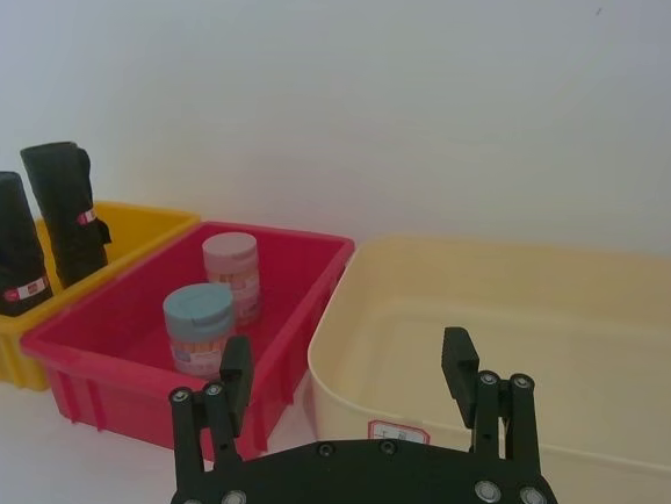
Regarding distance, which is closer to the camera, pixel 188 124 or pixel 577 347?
pixel 577 347

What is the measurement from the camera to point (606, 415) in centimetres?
33.7

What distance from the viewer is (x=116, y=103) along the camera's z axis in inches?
21.42

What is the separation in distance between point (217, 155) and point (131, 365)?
0.309m

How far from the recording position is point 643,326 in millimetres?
411

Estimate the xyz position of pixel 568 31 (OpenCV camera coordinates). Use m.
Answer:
(0.193, -0.183, 0.376)

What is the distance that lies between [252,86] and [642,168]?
383mm

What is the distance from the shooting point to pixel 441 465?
0.358ft

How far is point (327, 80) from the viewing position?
0.455 meters

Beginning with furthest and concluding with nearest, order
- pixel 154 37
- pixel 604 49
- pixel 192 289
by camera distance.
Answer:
pixel 154 37 → pixel 604 49 → pixel 192 289

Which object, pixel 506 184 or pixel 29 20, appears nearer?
pixel 506 184

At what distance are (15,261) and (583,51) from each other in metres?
0.494

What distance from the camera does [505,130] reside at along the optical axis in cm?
42.4

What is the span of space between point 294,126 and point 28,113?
1.255ft

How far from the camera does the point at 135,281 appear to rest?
39.8cm

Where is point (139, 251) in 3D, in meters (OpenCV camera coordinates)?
(-0.182, -0.001, 0.422)

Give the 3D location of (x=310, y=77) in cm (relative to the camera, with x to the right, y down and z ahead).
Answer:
(-2.5, -17.7, 45.8)

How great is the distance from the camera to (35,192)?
419 millimetres

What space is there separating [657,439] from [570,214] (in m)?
0.205

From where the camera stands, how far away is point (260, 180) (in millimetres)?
526

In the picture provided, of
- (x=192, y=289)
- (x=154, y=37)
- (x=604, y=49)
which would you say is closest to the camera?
(x=192, y=289)

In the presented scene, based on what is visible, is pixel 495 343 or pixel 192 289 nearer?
pixel 192 289

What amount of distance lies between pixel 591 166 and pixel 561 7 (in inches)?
5.47
